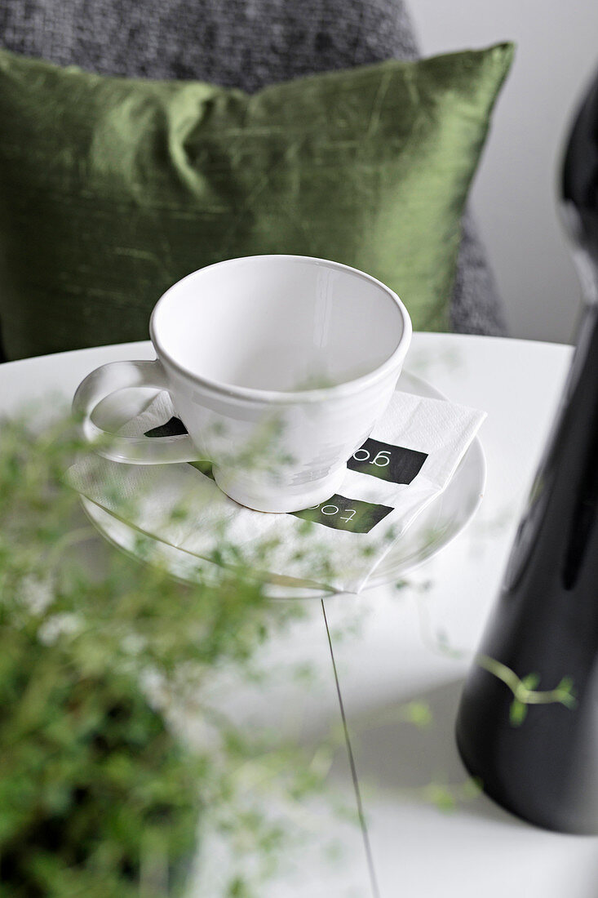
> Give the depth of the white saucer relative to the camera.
~19.4 inches
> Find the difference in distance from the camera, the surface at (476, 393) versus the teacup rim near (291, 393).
~5.6 inches
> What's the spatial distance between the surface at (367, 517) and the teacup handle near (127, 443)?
~4.1 inches
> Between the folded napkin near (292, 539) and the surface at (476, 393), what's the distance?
~6.0 inches
